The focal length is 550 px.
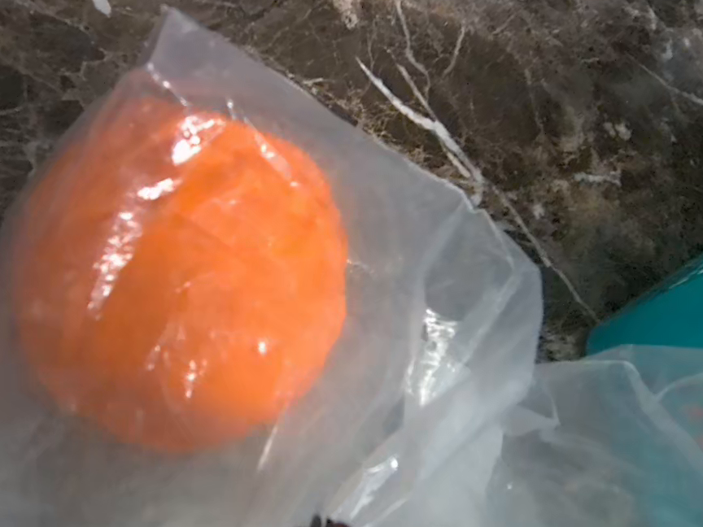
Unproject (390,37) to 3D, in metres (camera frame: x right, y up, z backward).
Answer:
(0.017, 0.098, -0.249)

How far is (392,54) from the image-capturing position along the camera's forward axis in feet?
0.81

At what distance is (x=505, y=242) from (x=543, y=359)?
5.2cm

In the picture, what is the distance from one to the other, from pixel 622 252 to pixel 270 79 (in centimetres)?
21.4

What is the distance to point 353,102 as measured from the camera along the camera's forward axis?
22.7 centimetres

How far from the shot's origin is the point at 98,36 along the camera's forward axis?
0.17m

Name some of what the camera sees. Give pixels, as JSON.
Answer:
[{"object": "orange", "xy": [176, 274]}]

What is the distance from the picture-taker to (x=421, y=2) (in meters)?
0.27

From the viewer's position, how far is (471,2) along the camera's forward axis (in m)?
0.29

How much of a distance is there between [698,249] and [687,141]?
75mm

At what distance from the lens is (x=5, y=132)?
5.90 inches

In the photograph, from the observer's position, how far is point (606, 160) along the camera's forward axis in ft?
1.06

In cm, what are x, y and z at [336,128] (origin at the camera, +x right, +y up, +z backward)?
(-0.7, 5.1, -21.7)

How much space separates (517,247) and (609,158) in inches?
4.51

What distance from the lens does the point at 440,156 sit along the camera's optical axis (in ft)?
0.81
